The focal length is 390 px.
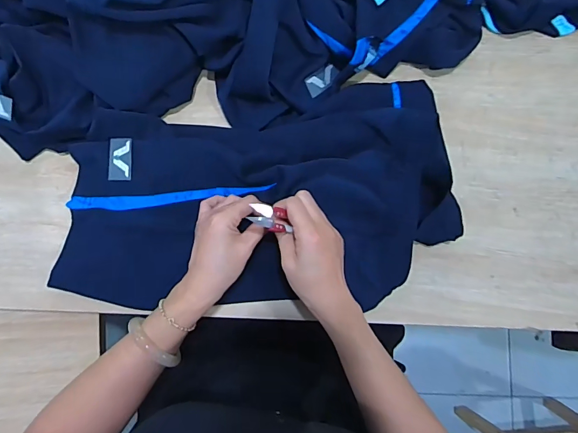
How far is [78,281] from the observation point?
0.460 metres

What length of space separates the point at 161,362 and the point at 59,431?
4.28 inches

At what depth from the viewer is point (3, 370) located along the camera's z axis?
49.3cm

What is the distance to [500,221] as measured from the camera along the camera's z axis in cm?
57.1

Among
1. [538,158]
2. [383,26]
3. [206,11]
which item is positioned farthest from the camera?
[538,158]

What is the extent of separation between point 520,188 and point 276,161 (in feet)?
1.156

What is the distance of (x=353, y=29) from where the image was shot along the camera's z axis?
0.485m

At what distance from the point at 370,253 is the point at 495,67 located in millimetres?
349

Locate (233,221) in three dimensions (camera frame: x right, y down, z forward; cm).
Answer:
(-6.0, 0.5, 41.0)

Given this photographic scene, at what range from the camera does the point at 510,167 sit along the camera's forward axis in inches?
22.82

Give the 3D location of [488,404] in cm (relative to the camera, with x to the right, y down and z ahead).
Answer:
(62.2, 59.2, 126.7)

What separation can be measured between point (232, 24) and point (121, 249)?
1.024ft

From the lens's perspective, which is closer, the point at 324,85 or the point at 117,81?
the point at 117,81

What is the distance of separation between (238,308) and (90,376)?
0.191m

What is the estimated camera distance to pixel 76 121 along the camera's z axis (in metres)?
0.469

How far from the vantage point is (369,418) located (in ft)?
1.373

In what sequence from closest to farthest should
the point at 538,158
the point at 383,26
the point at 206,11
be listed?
1. the point at 206,11
2. the point at 383,26
3. the point at 538,158

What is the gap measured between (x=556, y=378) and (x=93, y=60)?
1.555m

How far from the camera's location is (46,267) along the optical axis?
48.5 centimetres

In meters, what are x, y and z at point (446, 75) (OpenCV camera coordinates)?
(0.229, -0.208, 0.590)

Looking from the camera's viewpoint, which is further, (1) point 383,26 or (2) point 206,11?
(1) point 383,26

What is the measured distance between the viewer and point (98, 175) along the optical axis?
1.605ft

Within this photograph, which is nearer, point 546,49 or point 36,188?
point 36,188
